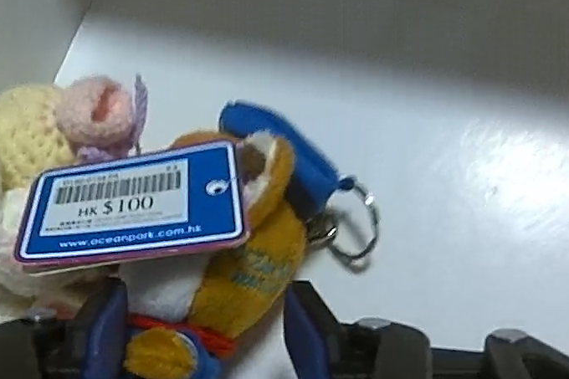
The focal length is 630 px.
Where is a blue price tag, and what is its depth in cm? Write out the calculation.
Location: (174, 200)
Edge pixels: (21, 225), (239, 192)
Size in the image = sqrt((239 - 21)^2 + (225 - 192)^2) = 220 px
Actual size: about 6.1 cm
Distance from the camera = focal length * actual size / size in the image = 630 * 6.1 / 220 = 17.5 cm
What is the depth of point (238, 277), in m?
0.17
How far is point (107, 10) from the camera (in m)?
0.29
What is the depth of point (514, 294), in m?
0.19
